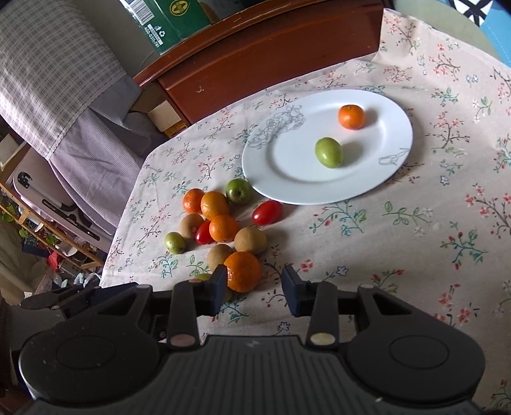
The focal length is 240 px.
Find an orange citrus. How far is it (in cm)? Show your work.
Location: (213, 202)
Endpoints: (200, 209), (226, 200)
Size in the image = sqrt((226 - 200)**2 + (209 - 200)**2) = 28 px
Physical size ~ 3.1 cm
Distance from the camera = focal length * physical size / size in the image = 240 * 3.1 / 28 = 26.6 cm
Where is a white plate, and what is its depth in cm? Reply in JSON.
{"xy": [281, 164], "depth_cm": 27.2}
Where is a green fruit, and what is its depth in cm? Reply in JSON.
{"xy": [329, 150], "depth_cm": 21.9}
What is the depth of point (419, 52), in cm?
22.8
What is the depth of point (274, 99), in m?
0.362
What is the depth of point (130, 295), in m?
0.080
